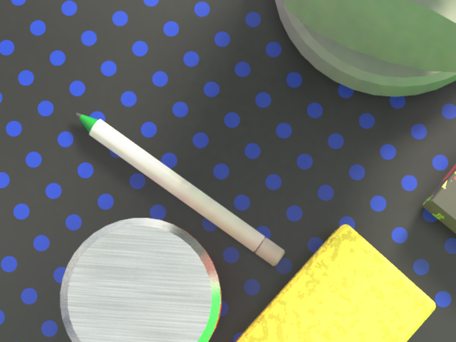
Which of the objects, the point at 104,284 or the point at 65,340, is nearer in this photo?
the point at 104,284

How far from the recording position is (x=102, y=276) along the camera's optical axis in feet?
1.551

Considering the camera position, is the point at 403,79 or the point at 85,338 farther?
the point at 403,79

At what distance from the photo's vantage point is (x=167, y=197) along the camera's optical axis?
588 millimetres

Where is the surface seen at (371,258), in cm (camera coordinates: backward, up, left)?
(-54.6, -4.7, -7.6)

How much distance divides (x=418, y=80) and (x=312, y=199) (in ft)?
0.293

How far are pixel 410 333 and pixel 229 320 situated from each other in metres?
0.102

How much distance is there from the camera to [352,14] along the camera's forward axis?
1.652ft

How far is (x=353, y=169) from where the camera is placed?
59.1 centimetres

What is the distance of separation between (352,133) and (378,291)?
0.098 metres

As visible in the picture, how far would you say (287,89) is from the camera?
59.7 cm

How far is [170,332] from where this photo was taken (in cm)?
46.9

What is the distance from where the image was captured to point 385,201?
0.588 metres

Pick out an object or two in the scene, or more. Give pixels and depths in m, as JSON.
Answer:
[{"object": "can", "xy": [140, 286], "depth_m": 0.472}]

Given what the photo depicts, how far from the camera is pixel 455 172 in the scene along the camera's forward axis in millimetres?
564

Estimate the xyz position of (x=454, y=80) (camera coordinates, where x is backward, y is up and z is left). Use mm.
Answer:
(-592, 52, -130)

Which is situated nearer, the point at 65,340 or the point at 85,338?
the point at 85,338

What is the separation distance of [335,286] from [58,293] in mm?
157
